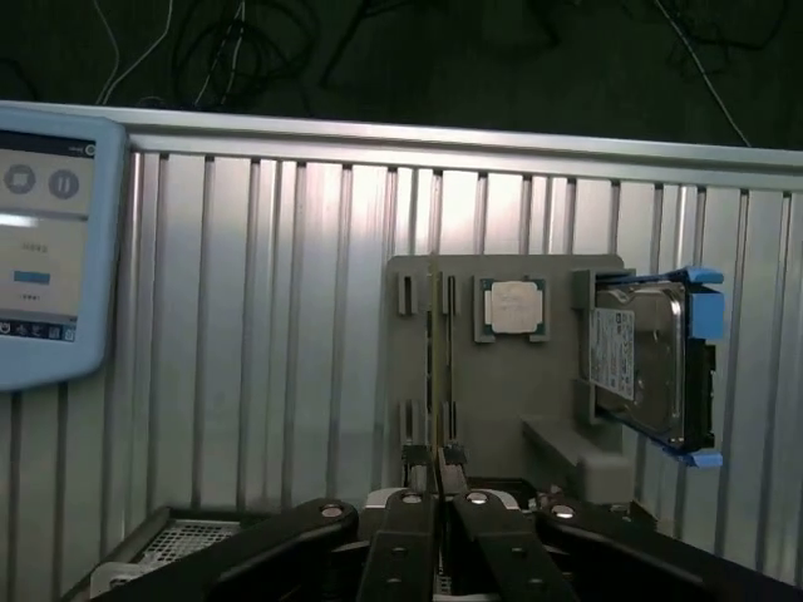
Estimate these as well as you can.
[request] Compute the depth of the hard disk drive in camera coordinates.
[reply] Estimated at 316 millimeters.
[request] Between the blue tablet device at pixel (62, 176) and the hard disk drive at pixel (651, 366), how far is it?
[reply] Best guess: 469 millimeters.
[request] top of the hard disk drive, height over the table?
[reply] Its top is 162 millimeters up.
